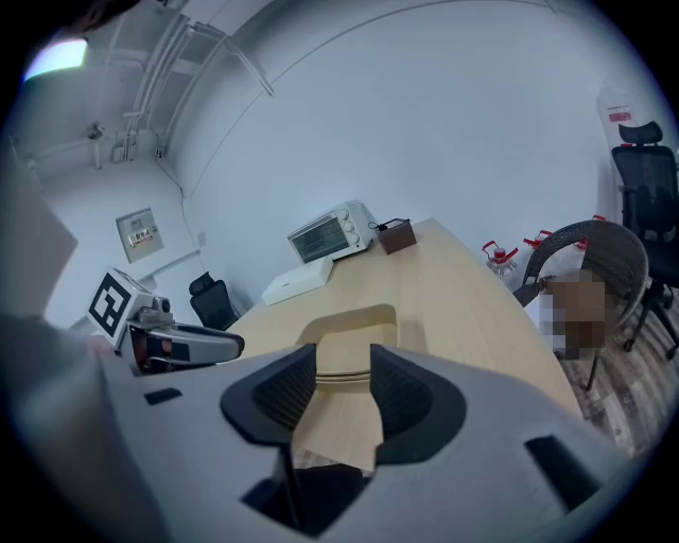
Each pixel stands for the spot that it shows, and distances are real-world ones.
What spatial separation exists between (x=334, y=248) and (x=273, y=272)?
846 mm

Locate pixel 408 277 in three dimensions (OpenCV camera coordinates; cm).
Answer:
(18.0, 2.8, 40.6)

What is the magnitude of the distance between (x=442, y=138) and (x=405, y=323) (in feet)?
3.210

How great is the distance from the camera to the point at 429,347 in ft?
0.665

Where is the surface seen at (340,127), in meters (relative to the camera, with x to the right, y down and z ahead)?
(-0.008, -0.831, 0.780)

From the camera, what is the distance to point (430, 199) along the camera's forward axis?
31.43 inches

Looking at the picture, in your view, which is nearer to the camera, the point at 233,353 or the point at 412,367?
the point at 412,367

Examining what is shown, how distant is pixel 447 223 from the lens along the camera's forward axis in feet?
2.670

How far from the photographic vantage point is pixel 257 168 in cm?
105.9

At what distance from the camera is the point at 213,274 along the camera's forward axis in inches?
74.22

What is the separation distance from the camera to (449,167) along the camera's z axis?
692mm

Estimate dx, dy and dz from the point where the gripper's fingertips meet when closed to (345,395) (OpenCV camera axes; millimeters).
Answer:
(13, 129, 85)

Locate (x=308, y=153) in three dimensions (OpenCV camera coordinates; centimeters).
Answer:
(-21.5, -73.8, 90.2)

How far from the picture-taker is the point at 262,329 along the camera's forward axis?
1.681 feet

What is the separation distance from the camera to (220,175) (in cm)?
121.7

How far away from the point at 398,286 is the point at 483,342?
0.240 metres

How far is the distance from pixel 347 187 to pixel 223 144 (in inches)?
51.86

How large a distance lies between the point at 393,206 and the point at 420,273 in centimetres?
62.2

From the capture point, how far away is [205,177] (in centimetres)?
129.9

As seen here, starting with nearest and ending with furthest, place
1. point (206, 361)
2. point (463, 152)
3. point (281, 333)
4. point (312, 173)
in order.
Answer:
point (206, 361), point (281, 333), point (463, 152), point (312, 173)

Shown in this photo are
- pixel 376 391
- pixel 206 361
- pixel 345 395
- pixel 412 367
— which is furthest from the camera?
pixel 345 395

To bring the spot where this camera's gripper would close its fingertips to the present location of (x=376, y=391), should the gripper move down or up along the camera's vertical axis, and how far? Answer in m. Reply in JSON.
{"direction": "down", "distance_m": 0.031}

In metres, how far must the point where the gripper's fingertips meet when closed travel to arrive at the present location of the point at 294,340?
0.312

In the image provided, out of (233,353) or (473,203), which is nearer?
(233,353)

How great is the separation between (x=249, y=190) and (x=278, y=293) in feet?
3.362

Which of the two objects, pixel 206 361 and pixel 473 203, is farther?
pixel 473 203

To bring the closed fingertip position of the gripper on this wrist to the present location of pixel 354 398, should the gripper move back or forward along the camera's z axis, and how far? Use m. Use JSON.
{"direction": "forward", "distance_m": 0.075}
